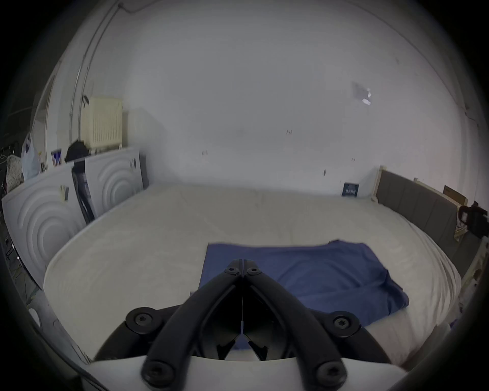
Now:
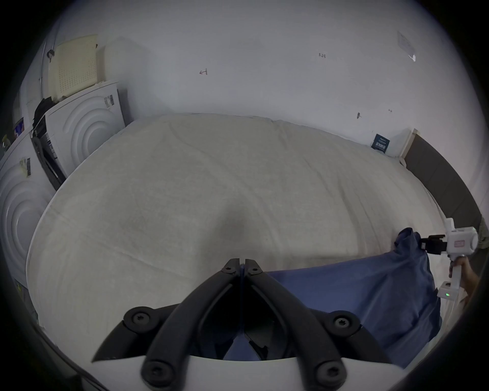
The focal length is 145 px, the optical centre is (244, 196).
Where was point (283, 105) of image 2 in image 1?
[263, 177]
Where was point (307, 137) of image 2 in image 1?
[278, 200]
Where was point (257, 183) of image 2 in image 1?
[235, 233]
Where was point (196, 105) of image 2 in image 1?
[199, 178]
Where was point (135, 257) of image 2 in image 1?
[167, 264]
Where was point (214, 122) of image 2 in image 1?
[212, 193]
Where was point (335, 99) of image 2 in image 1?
[302, 165]
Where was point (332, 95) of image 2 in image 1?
[300, 162]
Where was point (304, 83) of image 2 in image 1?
[277, 158]
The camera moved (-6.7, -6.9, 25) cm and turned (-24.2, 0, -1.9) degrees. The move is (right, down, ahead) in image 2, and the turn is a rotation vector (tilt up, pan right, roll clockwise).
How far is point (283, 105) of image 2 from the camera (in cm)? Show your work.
In image 1: (263, 177)
Lens distortion: too large to triangulate
Estimated depth ~ 71.5 cm
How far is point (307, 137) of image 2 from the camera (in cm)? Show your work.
In image 1: (278, 200)
Lens distortion: too large to triangulate
Estimated depth ~ 58.5 cm
